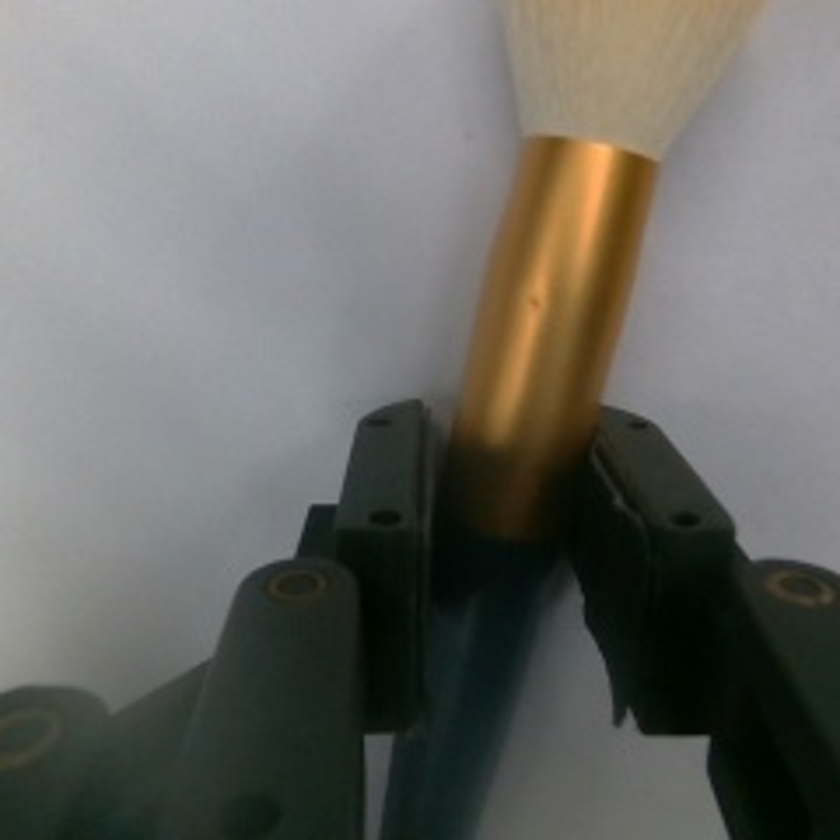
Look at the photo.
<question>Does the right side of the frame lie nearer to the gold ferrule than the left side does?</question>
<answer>yes</answer>
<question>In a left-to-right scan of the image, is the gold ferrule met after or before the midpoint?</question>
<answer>after</answer>
